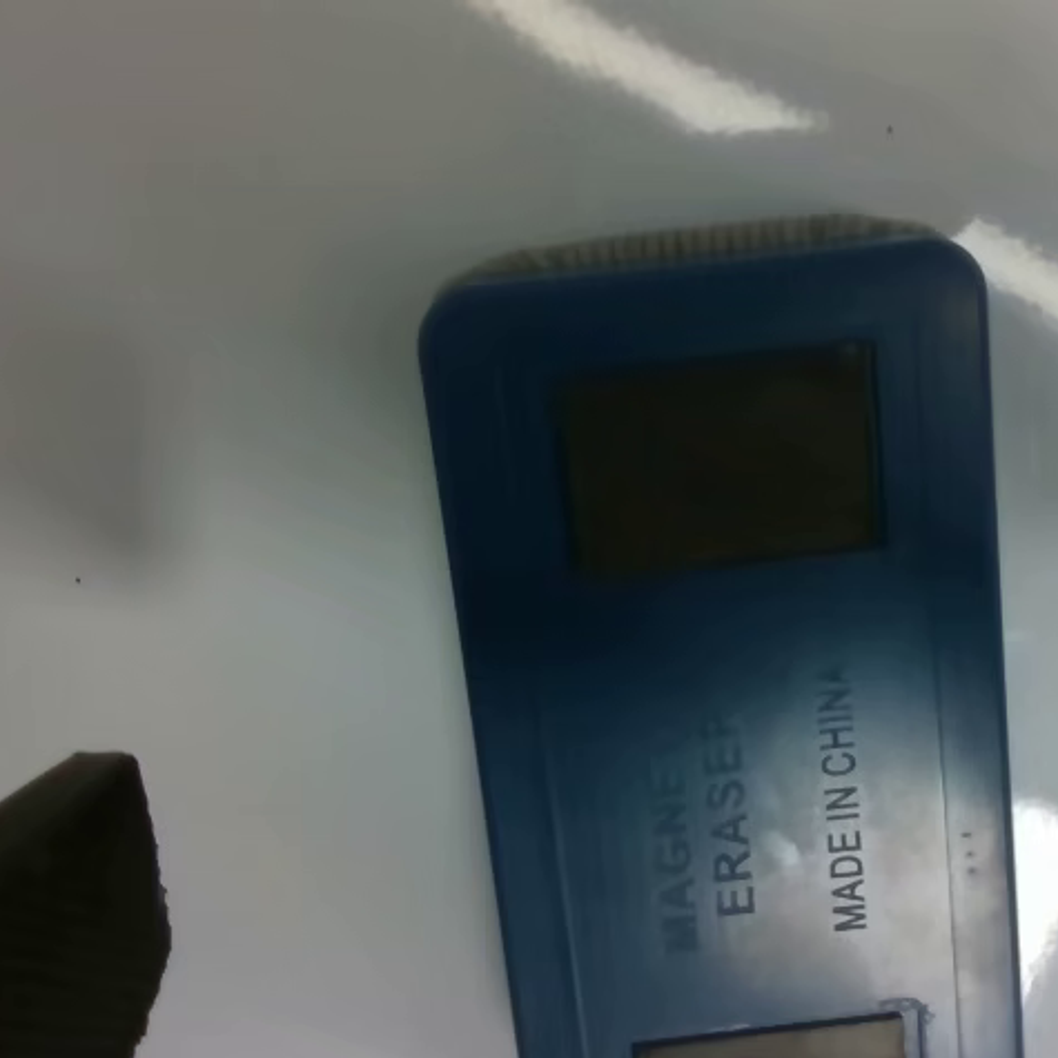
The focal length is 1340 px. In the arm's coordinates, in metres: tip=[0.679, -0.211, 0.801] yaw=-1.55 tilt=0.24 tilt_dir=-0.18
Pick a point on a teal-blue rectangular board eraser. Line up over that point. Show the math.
Teal-blue rectangular board eraser: at (731, 671)
Spot straight below the gripper: (721, 834)
Error right in the picture ~ 0.001 m
Error up in the picture ~ 0.017 m
Picture right, in the arm's axes = (cos(yaw), sin(yaw)) = (cos(-1.55), sin(-1.55)) = (0.021, -1.000)
Picture up, in the arm's axes = (-sin(yaw), cos(yaw)) = (1.000, 0.021)
Move = error right * picture right + error up * picture up = 0.001 * (0.021, -1.000) + 0.017 * (1.000, 0.021) = (0.017, -0.001) m
New position = tip + move = (0.679, -0.211) + (0.017, -0.001) = (0.696, -0.212) m
Distance to move = sqrt(0.017**2 + (-0.001)**2) = 0.017 m
Lined up already (within 0.02 m)? 0.017 < 0.02, so yes
